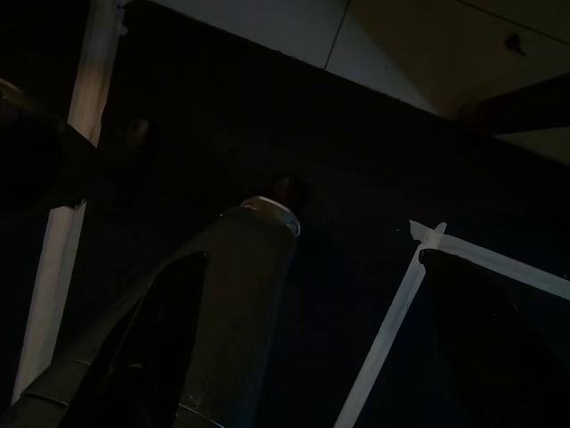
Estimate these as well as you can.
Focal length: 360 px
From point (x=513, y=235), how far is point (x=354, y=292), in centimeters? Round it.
28
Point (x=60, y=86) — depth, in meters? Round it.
0.58
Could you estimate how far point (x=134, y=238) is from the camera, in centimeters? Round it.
62
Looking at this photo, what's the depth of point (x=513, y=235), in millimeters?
599
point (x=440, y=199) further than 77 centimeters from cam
Nope.
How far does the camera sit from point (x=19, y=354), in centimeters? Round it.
65
